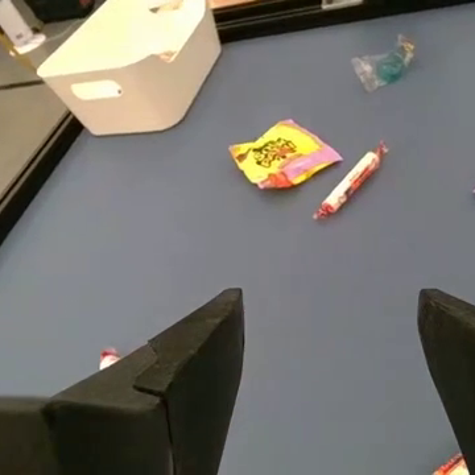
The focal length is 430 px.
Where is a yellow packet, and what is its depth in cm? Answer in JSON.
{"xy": [280, 160], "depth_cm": 36.2}
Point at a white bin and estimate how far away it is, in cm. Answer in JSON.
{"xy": [127, 70], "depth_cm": 40.3}
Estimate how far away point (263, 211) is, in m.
0.345
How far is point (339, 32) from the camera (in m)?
0.504
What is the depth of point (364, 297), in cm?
27.3
